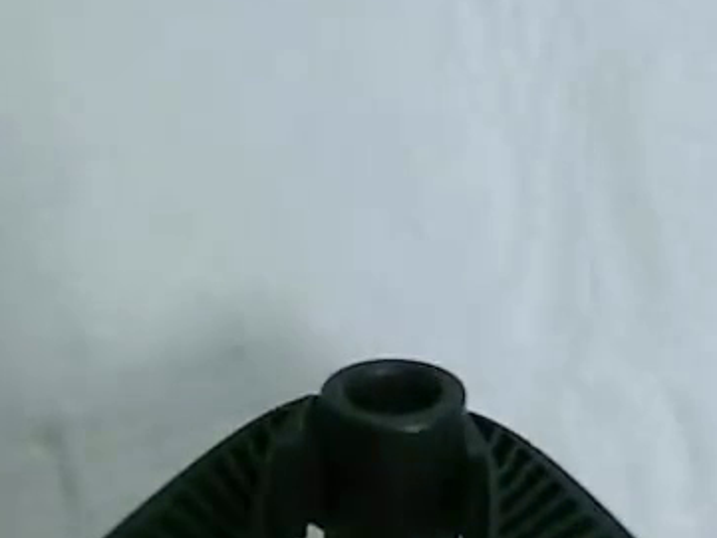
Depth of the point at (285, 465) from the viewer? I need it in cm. around 12 centimetres
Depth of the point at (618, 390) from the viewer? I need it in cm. around 16 centimetres
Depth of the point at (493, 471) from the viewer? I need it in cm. around 11 centimetres
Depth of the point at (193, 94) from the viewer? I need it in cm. around 17 centimetres
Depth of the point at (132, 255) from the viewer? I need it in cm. around 17 centimetres
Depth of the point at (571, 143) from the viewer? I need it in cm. around 17 centimetres
